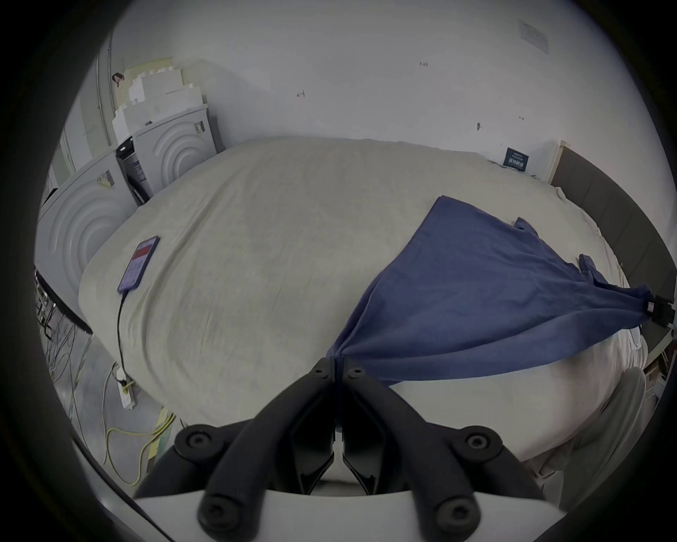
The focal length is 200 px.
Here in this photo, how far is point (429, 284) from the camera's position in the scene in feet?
0.857

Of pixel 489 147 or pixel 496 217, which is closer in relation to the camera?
pixel 496 217

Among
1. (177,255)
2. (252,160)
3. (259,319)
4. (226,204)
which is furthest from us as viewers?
(252,160)

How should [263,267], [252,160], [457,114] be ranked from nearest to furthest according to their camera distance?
[263,267] < [252,160] < [457,114]

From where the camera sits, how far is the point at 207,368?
0.190m

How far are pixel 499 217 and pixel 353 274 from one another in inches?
16.33

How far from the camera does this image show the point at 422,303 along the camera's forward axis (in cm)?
24.1

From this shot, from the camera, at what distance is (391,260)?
295 millimetres

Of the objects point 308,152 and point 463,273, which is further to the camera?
point 308,152

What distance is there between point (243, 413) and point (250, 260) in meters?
0.222

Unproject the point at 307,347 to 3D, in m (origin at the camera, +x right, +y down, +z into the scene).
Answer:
(-0.036, 0.085, 0.213)

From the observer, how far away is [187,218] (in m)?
0.398

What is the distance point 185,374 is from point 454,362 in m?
0.327

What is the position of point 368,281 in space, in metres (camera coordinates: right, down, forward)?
(0.040, 0.014, 0.271)

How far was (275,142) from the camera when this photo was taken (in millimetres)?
856

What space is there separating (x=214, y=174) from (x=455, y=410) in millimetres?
879

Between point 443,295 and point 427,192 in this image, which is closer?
point 443,295

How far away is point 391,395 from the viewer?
7.0 cm

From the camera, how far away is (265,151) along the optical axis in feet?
2.421

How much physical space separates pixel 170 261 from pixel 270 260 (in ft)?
0.760

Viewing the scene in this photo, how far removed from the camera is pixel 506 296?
240 mm

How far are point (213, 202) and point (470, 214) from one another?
2.052 ft

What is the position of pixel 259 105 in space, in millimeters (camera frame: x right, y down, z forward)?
(-478, -998, 862)
